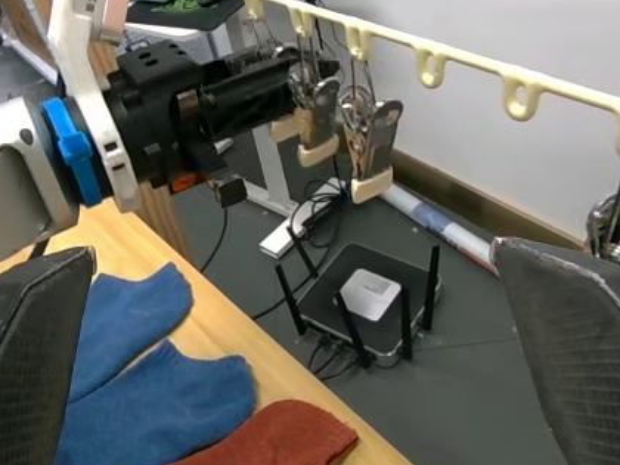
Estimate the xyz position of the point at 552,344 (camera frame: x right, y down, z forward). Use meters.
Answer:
(0.037, 0.017, 0.092)

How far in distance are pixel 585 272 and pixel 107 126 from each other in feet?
0.674

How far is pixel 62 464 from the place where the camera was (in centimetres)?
36.9

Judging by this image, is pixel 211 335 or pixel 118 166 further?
pixel 211 335

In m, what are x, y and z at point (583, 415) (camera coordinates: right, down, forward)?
(0.037, 0.025, 0.084)

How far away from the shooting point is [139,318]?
1.505 ft

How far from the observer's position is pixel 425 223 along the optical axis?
4.452 feet

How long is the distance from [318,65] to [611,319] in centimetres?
21.1

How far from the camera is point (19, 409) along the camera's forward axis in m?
0.069

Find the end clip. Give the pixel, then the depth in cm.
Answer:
[312, 101], 27.2 cm

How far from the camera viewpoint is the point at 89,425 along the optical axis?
0.391m

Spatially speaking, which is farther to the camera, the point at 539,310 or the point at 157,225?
the point at 157,225

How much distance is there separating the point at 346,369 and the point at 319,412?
31.27 inches

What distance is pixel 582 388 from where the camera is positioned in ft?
0.277

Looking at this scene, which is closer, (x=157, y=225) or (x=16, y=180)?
(x=16, y=180)

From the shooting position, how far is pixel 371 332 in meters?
1.148

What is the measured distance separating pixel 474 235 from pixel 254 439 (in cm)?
101.8

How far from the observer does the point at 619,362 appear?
0.076 meters
